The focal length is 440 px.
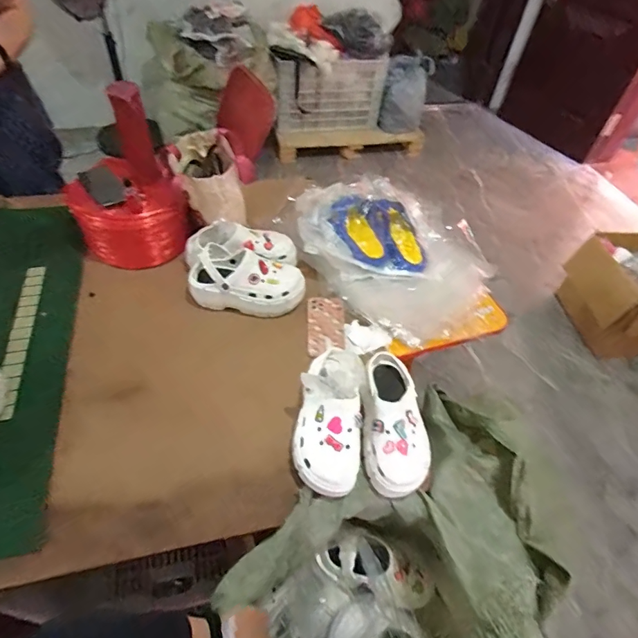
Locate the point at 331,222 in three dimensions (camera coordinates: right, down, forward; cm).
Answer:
(2.8, -22.1, 100.1)

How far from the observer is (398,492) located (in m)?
0.71

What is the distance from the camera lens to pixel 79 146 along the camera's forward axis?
7.122ft

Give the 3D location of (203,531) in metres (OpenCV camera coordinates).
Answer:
(-0.185, 0.338, 0.697)

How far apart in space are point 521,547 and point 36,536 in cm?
86.6

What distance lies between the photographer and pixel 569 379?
5.436ft

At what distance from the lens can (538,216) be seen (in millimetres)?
2256

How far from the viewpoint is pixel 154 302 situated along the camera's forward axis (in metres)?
0.98

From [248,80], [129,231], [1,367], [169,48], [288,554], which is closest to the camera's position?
[288,554]

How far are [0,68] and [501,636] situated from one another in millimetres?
1417

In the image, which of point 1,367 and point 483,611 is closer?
point 483,611

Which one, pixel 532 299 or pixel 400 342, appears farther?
pixel 532 299

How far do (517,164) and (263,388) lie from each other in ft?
7.18

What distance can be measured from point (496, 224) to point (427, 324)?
1.47 metres

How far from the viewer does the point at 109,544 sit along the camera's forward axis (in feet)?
2.20

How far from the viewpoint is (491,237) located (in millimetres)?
2190

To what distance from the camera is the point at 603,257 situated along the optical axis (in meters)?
1.65

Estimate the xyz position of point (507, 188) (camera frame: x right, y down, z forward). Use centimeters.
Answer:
(102.2, -70.7, 237.5)

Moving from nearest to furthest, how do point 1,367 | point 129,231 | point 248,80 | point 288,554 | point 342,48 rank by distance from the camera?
point 288,554, point 1,367, point 129,231, point 248,80, point 342,48

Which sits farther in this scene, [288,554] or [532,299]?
[532,299]

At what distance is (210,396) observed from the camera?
1024mm

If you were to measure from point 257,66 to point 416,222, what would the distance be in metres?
1.43

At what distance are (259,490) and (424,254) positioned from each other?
640 millimetres
